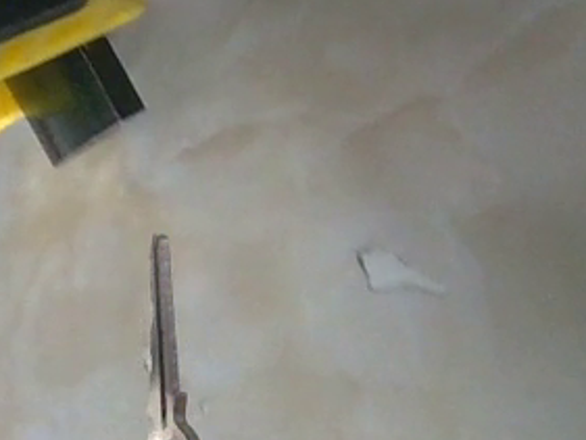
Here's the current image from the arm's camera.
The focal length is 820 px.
**how far away is the thin flat silvery metal key at [163, 351] from the beige bench at [574, 142]
(in centimetres)**
7.2 cm

**The beige bench at [574, 142] — depth? (in centimetres)**
13.0 cm

**Relative to the thin flat silvery metal key at [163, 351], how far back does the point at [234, 295] sit? (in centimetres)**
6.2 cm

**What depth does the camera see the point at [82, 326] at? (in centimetres)**
17.8 cm

